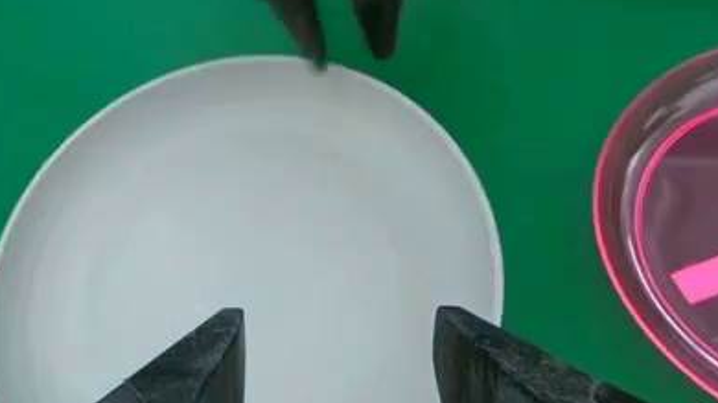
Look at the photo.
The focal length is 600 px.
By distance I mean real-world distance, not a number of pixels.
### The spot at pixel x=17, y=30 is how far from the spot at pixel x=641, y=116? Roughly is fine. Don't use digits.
Thirty-two centimetres.

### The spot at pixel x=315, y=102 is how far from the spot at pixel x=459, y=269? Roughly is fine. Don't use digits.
Ten centimetres.

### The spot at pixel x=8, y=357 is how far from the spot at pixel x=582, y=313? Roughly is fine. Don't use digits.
Twenty-two centimetres.

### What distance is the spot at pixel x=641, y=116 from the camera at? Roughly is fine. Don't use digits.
Twenty-five centimetres.

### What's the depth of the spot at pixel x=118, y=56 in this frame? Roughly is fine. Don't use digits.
Thirty centimetres.

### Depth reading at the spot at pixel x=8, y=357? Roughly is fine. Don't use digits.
Twenty-one centimetres.

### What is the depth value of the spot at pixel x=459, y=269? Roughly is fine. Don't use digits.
Twenty-two centimetres.

